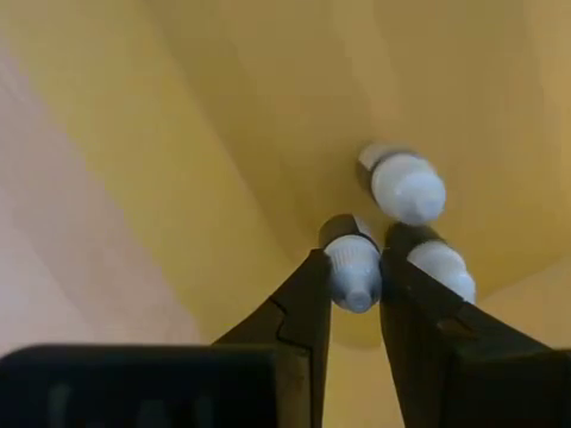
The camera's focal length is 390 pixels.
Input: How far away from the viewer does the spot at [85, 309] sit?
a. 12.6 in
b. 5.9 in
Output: b
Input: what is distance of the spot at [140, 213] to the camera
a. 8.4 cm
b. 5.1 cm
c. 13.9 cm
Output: c
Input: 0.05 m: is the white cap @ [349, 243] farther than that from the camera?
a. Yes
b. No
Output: a
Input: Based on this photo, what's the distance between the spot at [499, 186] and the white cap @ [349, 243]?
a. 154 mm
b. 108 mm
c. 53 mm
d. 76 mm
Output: d
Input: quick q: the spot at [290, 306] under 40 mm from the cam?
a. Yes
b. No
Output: b
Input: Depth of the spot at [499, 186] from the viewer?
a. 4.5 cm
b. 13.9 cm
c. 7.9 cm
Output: b
